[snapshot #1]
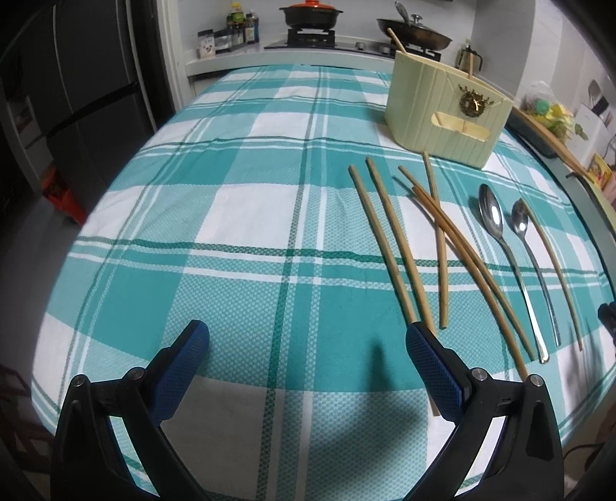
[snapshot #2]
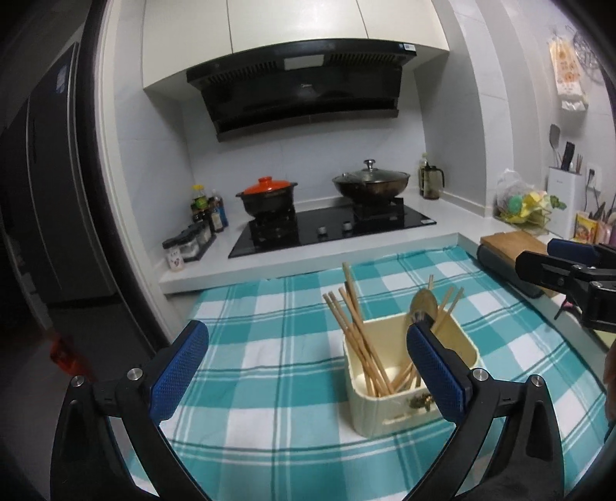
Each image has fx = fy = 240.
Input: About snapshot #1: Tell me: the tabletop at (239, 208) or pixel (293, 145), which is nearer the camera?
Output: The tabletop at (239, 208)
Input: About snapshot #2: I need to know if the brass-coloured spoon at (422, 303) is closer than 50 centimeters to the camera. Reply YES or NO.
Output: YES
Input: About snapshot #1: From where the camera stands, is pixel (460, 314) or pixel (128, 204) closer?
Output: Pixel (460, 314)
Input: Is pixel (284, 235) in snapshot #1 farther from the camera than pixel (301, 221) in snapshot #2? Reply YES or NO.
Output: NO
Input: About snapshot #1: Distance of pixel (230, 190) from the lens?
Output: 21.5 centimeters
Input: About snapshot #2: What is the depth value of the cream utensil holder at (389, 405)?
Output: 20.8 centimeters
